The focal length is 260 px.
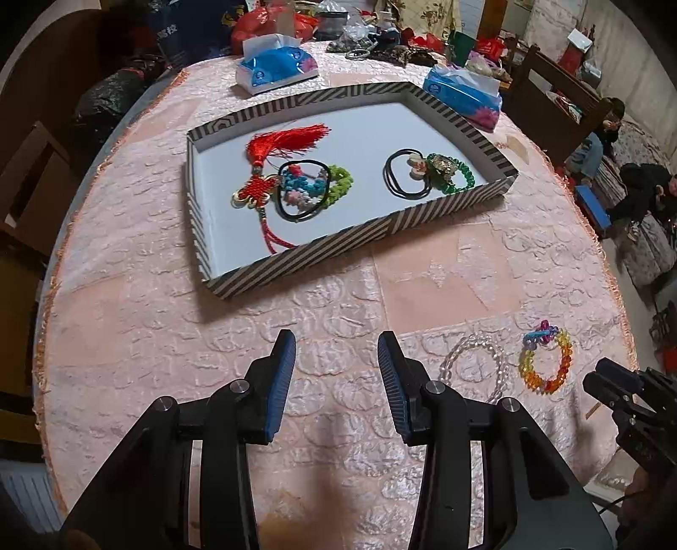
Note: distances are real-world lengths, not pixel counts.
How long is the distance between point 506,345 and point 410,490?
140 millimetres

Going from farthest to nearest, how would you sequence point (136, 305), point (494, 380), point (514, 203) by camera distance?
point (514, 203) > point (136, 305) > point (494, 380)

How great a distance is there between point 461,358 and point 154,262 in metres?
0.288

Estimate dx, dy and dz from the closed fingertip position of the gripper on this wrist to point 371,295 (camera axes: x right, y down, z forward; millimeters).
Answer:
(29, -21, 70)

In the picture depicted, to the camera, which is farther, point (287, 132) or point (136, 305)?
point (287, 132)

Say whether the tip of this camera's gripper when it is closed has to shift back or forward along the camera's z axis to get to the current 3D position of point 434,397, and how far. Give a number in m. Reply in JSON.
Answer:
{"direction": "back", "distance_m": 0.058}

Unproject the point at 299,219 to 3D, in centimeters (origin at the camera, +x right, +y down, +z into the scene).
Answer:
(-3.2, -5.2, 22.9)

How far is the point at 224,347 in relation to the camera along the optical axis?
18.1 centimetres

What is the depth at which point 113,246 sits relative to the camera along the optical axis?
0.724 feet

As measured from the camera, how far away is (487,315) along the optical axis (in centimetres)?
19.3

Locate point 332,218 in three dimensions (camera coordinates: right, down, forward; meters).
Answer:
(-0.002, -0.053, 0.231)

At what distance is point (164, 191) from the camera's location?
0.254m

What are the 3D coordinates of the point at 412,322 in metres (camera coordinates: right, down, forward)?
(0.059, 0.034, 0.191)

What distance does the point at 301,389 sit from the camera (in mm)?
170

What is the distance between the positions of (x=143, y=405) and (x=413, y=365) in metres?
0.214

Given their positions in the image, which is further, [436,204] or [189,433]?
[436,204]

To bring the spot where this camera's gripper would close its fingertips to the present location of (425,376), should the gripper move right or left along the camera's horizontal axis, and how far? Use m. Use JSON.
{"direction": "right", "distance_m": 0.033}

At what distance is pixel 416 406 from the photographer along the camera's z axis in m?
0.072

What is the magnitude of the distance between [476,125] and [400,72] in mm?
227

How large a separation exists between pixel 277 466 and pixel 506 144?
19.20 inches

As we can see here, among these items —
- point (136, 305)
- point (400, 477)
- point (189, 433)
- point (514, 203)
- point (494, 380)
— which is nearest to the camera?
point (189, 433)

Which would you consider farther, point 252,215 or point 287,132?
point 287,132

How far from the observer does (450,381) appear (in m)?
0.171

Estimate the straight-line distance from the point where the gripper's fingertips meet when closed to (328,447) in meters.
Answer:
0.085

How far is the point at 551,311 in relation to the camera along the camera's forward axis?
0.193 meters

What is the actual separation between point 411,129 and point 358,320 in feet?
0.872

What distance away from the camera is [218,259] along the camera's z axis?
0.212 m
